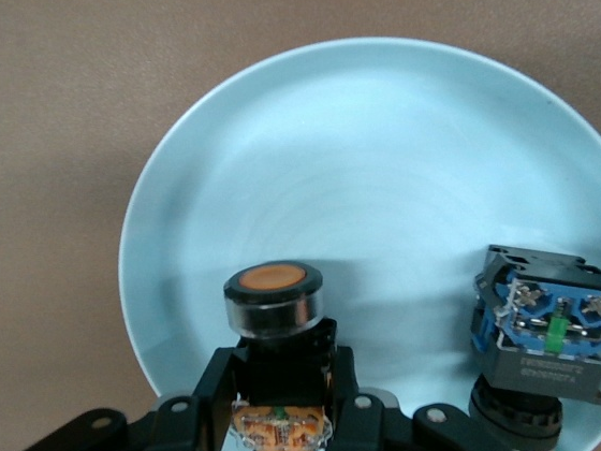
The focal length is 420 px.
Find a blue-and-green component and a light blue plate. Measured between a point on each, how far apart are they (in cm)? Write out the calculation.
Blue-and-green component: at (546, 323), depth ≈ 12.5 cm
Light blue plate: at (392, 165), depth ≈ 14.4 cm
Offset across the image ≈ 6.6 cm
Depth offset = 14.4 − 12.5 = 1.9 cm
Distance = √(offset across the image² + depth offset²) = √(6.6² + 1.9²) = 6.9 cm
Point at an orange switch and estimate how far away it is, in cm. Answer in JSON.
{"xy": [275, 293], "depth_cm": 13.8}
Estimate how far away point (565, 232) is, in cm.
13.9
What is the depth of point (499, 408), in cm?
13.7
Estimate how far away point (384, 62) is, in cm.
12.9
